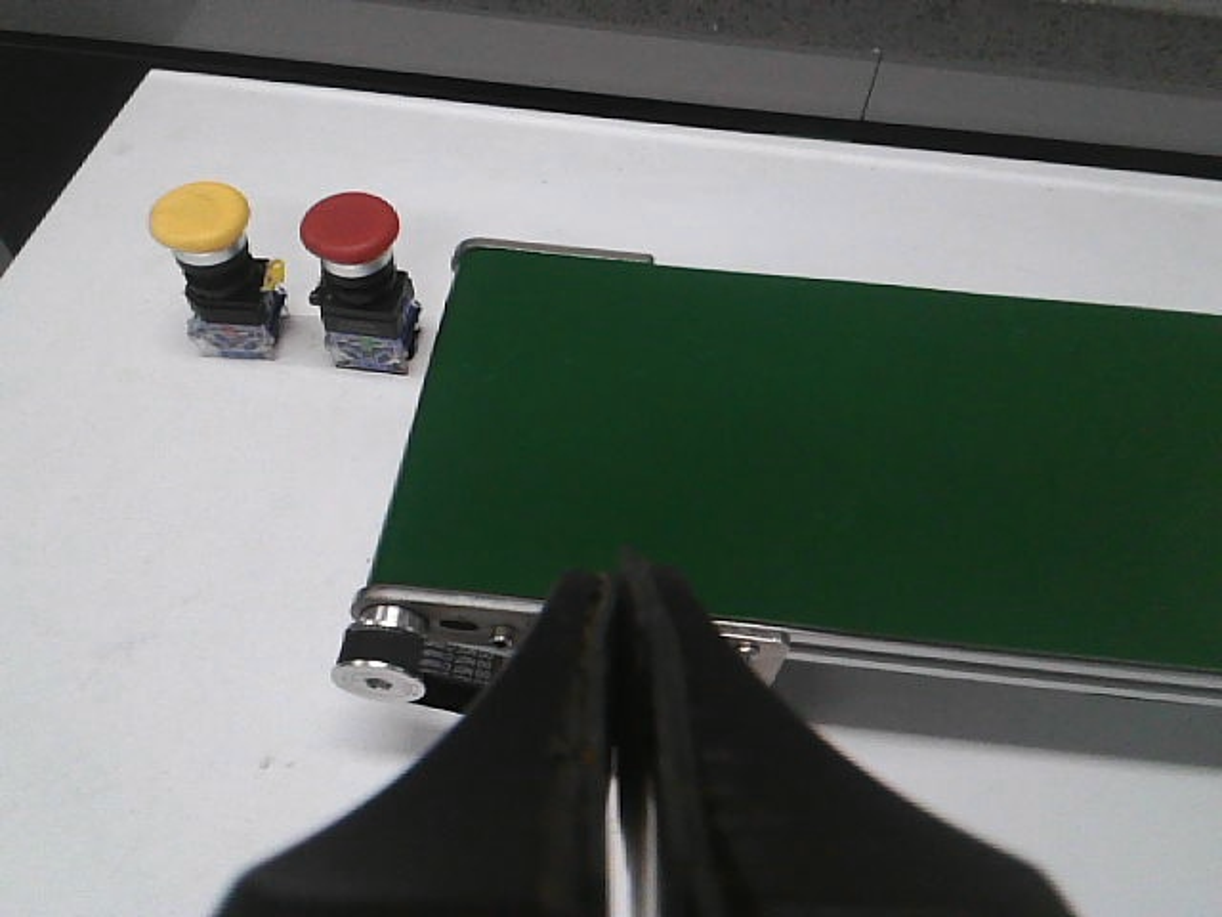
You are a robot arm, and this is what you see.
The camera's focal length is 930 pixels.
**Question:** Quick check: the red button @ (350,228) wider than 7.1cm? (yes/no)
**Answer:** no

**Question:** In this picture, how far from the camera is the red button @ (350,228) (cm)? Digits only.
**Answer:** 36.9

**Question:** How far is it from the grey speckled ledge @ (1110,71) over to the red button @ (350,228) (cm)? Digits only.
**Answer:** 38.9

